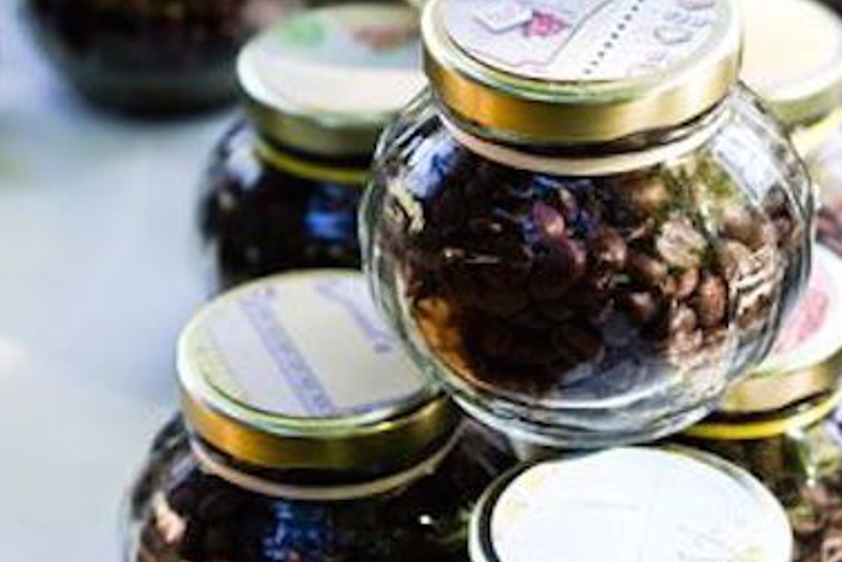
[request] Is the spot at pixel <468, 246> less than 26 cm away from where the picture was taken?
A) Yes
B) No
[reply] B
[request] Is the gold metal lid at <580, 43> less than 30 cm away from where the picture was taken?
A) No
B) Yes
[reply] A
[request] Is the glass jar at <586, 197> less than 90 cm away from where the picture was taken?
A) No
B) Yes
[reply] B
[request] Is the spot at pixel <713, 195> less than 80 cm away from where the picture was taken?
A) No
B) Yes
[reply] B
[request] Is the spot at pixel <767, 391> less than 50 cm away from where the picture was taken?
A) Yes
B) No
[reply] B
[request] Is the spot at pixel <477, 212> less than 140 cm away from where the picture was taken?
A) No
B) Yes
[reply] B
